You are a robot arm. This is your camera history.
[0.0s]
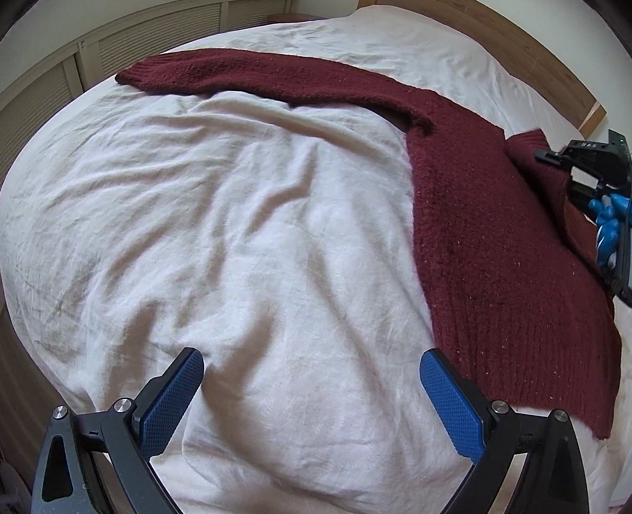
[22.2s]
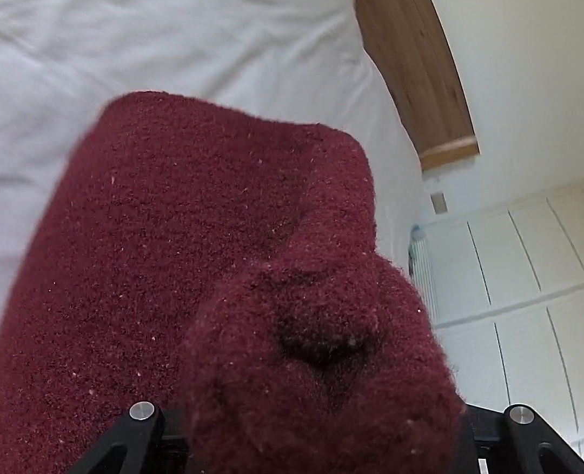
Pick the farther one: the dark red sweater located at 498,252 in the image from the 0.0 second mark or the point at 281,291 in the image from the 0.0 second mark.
The dark red sweater located at 498,252 in the image from the 0.0 second mark, by depth.
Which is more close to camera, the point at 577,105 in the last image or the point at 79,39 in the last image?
The point at 79,39 in the last image is closer to the camera.
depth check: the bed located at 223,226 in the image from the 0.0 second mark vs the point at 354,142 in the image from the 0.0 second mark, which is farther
I think the point at 354,142 in the image from the 0.0 second mark.
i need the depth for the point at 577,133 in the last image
The depth is 57.1in.
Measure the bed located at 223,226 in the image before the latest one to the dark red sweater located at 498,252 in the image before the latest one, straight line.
Best guess: 8.8in.
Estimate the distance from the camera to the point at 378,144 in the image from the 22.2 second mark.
Approximately 44.9in.
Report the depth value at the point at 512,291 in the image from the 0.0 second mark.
Maybe 6.8in.
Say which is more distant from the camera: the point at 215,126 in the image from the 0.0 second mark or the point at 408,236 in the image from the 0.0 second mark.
Probably the point at 215,126 in the image from the 0.0 second mark.
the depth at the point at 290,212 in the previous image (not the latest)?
Its depth is about 7.2in.
